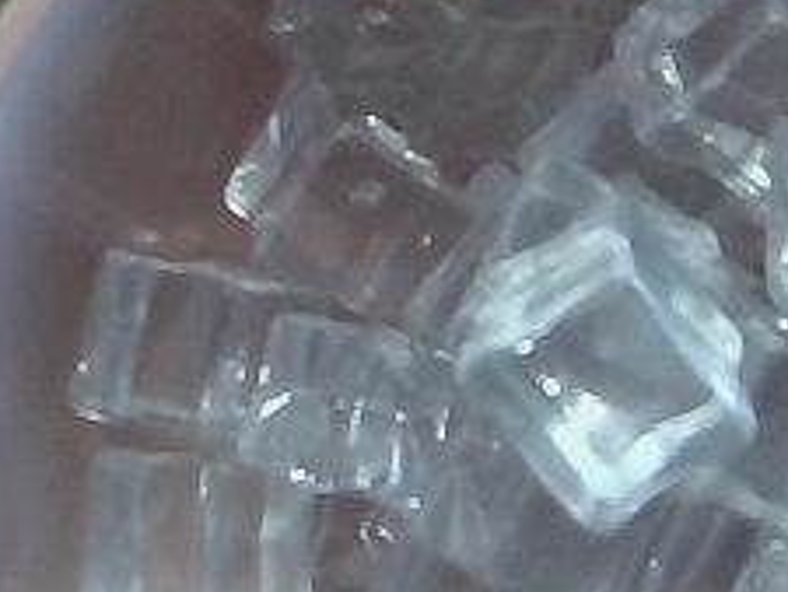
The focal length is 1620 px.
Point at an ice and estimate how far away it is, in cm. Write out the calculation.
Position in the image: (194, 555)
Opposite edges: (87, 541), (310, 559)
Span in the image = √((310 - 87)² + (559 - 541)²) = 224 px
True span ≈ 2.8 cm
Depth = focal length · true span / span in the image = 1620 · 2.8 / 224 = 20.2 cm
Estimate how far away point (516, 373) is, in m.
0.170
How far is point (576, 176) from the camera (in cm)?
19.2
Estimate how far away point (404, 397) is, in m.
0.193
